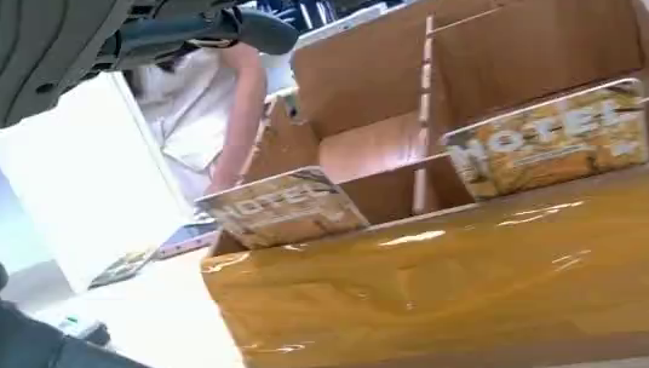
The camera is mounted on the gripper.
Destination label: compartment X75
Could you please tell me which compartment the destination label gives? The destination label gives compartment X75.
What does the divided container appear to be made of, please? Cardboard, with shiny tape on the front
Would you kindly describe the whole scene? A brown box with open compartments fills much of the tilted view, with two printed cards standing at its front. Dark gripper parts show along the left side, and a person in light clothing is partly visible behind the box. The area on the left is very bright.
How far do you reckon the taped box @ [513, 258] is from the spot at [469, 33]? As the crow flies, the taped box @ [513, 258] to the spot at [469, 33] is 13.4 cm.
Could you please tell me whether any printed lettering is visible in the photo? Yes, the word "MOTEL" is printed on the cards.
